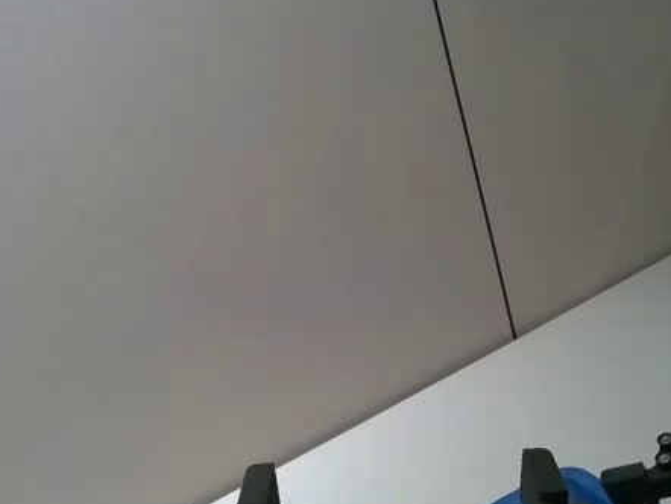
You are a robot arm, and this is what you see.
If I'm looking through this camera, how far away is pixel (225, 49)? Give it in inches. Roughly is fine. Its depth is about 19 inches.
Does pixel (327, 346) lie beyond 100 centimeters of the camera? no
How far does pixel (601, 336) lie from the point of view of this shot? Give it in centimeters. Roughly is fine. Estimated at 60 centimeters.
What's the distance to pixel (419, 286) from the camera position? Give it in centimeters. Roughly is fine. Its depth is about 59 centimeters.
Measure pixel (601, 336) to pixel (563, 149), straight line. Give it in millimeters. 204 millimeters or so.
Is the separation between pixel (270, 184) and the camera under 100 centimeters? yes
